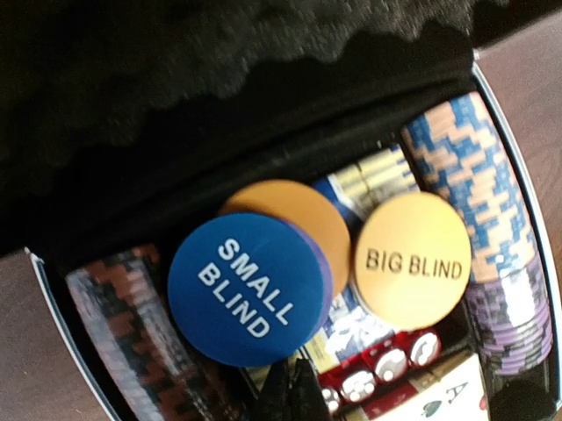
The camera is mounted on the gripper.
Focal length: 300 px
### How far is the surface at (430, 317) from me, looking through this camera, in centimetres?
9.5 centimetres.

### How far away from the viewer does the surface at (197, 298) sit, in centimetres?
About 8.2 centimetres from the camera.

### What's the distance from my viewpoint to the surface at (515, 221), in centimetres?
Somewhere near 8.9 centimetres.

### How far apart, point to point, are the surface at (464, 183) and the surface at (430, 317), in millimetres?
Somewhere around 50 millimetres.

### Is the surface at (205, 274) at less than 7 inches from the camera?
yes

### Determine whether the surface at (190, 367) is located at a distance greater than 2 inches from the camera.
yes

